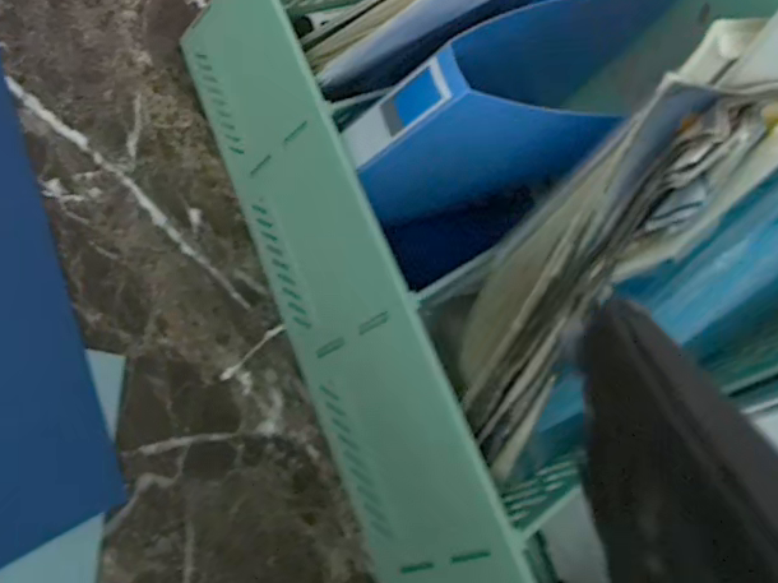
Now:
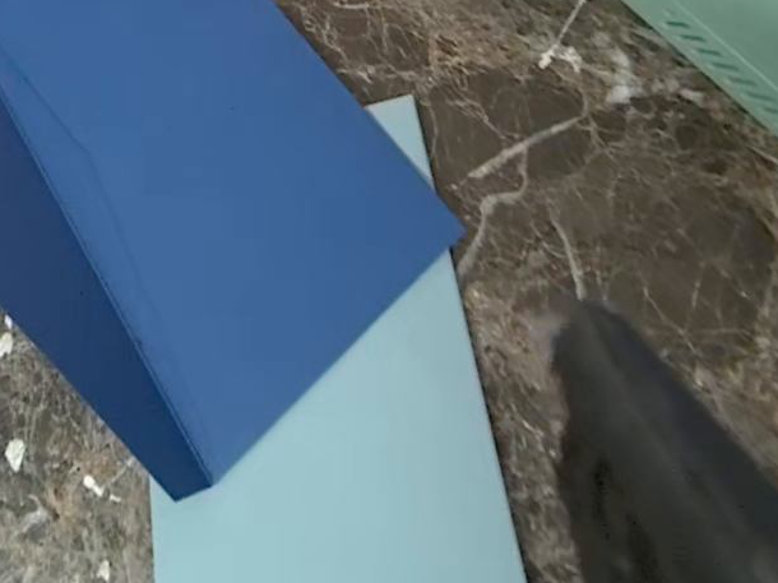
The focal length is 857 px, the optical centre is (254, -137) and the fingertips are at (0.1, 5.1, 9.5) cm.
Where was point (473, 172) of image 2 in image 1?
[144, 447]
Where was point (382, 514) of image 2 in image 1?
out of view
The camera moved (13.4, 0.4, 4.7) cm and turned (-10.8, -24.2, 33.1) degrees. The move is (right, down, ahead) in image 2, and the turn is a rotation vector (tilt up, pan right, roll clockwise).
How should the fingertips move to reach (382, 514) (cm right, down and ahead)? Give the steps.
In image 1: out of view, so can't triangulate
Estimated depth ≈ 26.0 cm
Right of the camera ≈ 3.9 cm
Down from the camera ≈ 18.4 cm
Offset = (right, down, depth) - fingertips = (3.9, 18.4, 26.0) - (0.1, 5.1, 9.5) = (3.8, 13.3, 16.5) cm
Would closing now pinch that exact spot? no
